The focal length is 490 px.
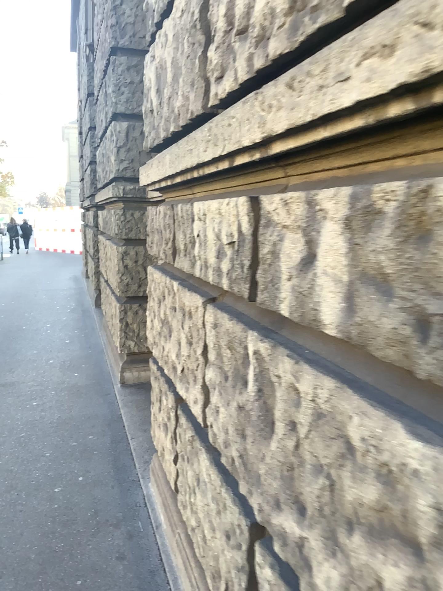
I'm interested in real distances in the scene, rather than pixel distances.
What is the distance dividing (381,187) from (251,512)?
86 cm

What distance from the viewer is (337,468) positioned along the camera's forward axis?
77 centimetres

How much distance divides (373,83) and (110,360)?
4.64m

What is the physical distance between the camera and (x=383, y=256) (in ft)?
2.19

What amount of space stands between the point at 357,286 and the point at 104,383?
4.02m

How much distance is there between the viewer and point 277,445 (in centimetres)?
102

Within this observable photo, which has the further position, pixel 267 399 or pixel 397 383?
pixel 267 399

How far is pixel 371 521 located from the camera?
712 mm

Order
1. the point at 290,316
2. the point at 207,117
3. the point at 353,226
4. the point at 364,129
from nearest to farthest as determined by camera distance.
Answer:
the point at 353,226, the point at 364,129, the point at 290,316, the point at 207,117

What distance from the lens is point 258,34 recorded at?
1.06 metres

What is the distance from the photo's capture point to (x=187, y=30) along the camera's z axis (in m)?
1.60

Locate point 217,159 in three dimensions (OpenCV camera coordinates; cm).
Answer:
(-1, -34, 129)

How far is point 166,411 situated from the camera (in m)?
2.20

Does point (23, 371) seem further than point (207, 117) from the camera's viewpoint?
Yes

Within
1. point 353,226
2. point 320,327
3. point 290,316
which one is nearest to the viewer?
point 353,226

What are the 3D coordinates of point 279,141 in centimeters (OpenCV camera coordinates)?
(12, -30, 98)

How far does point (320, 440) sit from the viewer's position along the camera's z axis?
32.9 inches

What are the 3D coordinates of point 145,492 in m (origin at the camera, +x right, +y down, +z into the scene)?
(-0.42, 1.12, 2.72)

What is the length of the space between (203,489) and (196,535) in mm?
266

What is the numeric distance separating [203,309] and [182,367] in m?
0.40

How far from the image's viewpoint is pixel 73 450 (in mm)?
3207

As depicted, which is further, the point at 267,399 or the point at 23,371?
the point at 23,371

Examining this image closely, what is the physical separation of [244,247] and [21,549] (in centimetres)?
197
